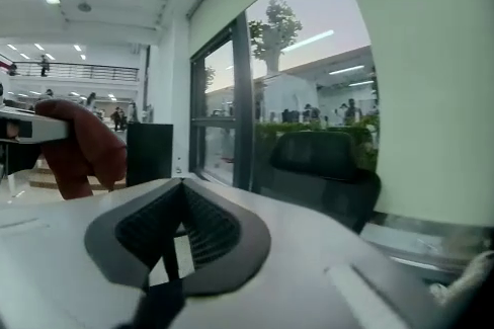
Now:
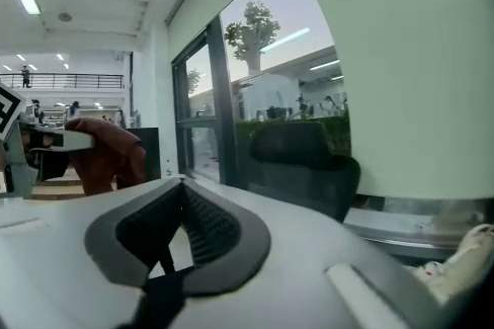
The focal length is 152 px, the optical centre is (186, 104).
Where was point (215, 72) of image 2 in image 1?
[237, 70]
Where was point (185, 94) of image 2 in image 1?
[202, 91]
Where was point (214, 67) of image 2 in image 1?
[236, 65]
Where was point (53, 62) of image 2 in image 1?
[70, 52]
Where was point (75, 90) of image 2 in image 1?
[90, 81]
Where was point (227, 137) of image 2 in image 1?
[244, 138]
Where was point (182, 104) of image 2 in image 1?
[198, 102]
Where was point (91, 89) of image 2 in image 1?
[106, 81]
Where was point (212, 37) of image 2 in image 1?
[236, 34]
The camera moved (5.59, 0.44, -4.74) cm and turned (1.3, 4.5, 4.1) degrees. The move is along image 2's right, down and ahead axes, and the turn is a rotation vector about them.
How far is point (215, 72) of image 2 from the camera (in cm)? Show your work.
Same point in image 1: (237, 70)
Lens distortion: small
Corrected for the turn = (237, 70) rotated by (-1.3, -4.5, -4.1) degrees = (221, 71)
Parallax in x = 221 - 215 = 6 px, too small to triangulate
Estimated depth ≈ 128.0 cm
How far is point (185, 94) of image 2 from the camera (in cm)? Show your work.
Same point in image 1: (202, 91)
Lens distortion: small
Corrected for the turn = (202, 91) rotated by (-1.3, -4.5, -4.1) degrees = (189, 94)
Parallax in x = 189 - 185 = 4 px, too small to triangulate
Estimated depth ≈ 192.5 cm
